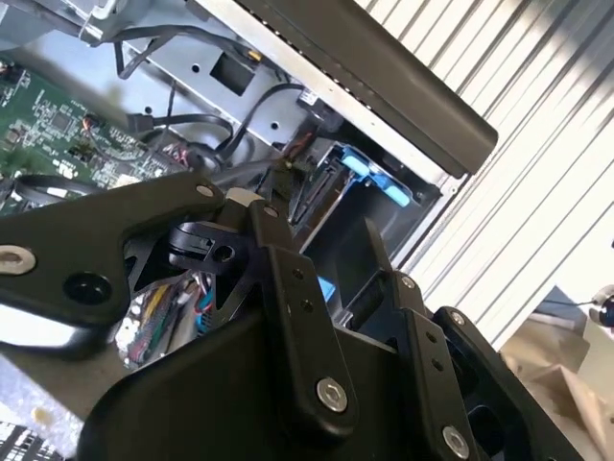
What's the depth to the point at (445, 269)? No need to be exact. 43 cm
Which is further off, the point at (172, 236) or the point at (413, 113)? the point at (413, 113)
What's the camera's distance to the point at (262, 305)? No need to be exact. 9 cm
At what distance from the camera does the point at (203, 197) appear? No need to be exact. 11 cm
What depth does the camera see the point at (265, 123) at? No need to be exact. 26 cm
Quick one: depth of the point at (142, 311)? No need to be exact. 28 cm
